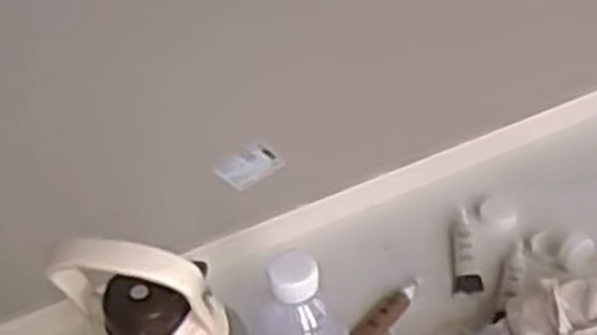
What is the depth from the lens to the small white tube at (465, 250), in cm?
89.6
